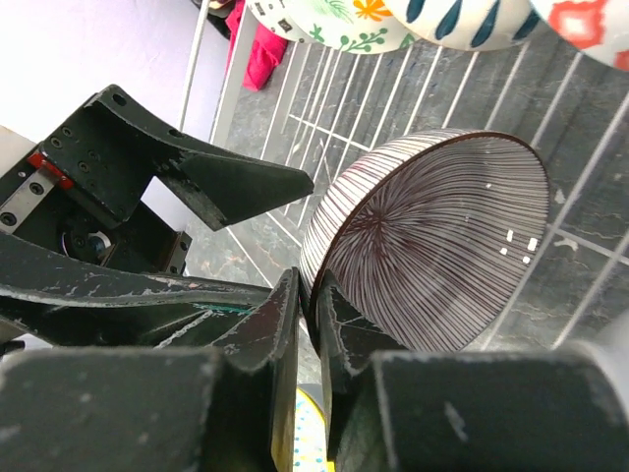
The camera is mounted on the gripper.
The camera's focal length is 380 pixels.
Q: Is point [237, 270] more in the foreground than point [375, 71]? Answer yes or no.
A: No.
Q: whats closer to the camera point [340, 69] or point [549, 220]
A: Point [549, 220].
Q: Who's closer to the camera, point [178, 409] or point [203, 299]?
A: Point [178, 409].
